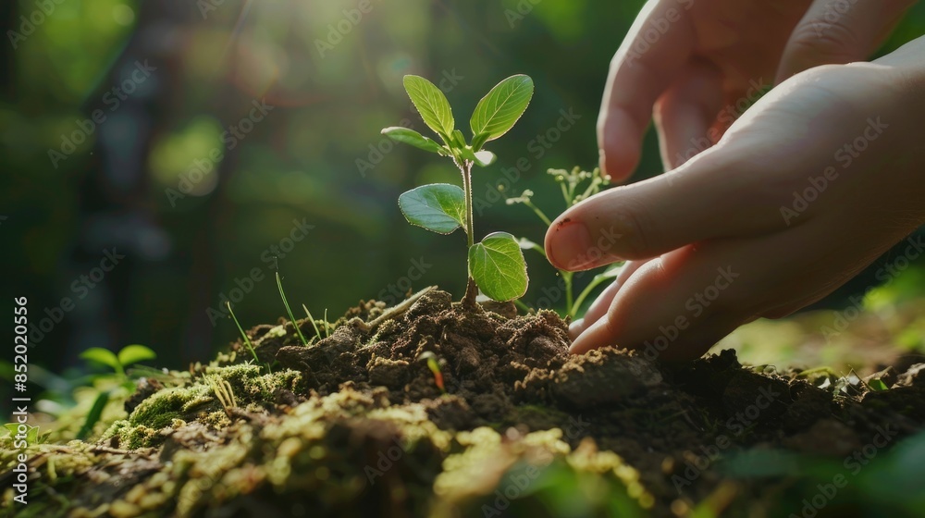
What's the end-to-end length of the blade of grass located at (289, 310)? Reply in plain English.
=> It measures roughly 2.6 cm.
Grasp planning: width of the blade of grass located at (289, 310)? Reply in plain English.
=> About 0.2 cm across.
How long would the small sprout located at (454, 200) be if I held it up to a ruler? Reply in plain English.
=> It's 6.9 cm long.
